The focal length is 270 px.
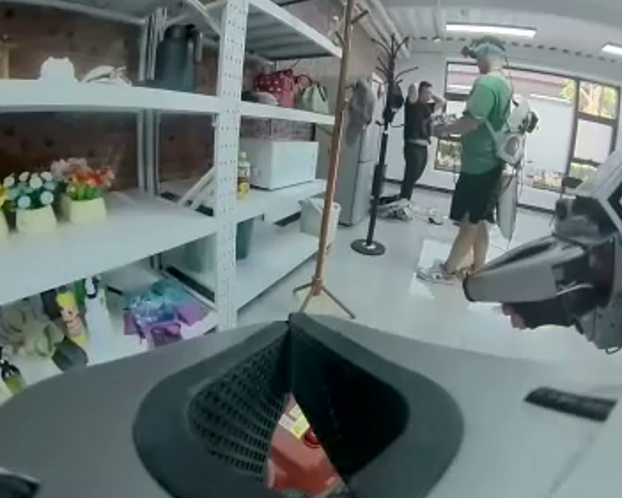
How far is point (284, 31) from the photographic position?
1.033 metres

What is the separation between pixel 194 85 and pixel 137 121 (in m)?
0.566

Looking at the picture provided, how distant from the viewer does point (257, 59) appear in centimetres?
151.1

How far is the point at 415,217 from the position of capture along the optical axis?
3312 mm

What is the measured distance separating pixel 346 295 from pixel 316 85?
1249 mm

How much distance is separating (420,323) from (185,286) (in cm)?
128.5

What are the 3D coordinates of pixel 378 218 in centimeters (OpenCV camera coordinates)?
(78.9, -33.8, 308.4)

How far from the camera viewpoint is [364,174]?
257.9cm

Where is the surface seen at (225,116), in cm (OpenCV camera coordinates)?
(-28.6, -44.1, 79.2)

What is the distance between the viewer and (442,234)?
2.795 metres

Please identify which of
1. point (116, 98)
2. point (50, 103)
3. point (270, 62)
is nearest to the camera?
point (50, 103)

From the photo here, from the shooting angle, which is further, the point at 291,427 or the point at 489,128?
the point at 489,128

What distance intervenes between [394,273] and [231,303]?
1247 mm

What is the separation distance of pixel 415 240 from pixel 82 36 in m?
2.879

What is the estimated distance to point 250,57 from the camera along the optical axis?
1.466 m

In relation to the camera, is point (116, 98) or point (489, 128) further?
point (489, 128)

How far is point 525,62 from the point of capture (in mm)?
3460

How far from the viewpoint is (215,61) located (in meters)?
1.296

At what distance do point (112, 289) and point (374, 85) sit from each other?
2.514 meters

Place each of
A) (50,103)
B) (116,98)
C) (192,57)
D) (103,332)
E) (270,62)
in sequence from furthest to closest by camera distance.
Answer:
(270,62)
(103,332)
(192,57)
(116,98)
(50,103)

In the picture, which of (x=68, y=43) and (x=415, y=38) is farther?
(x=415, y=38)

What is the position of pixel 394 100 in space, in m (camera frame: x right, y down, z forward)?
(0.634, -1.069, 1.728)

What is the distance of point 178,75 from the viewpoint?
0.623m
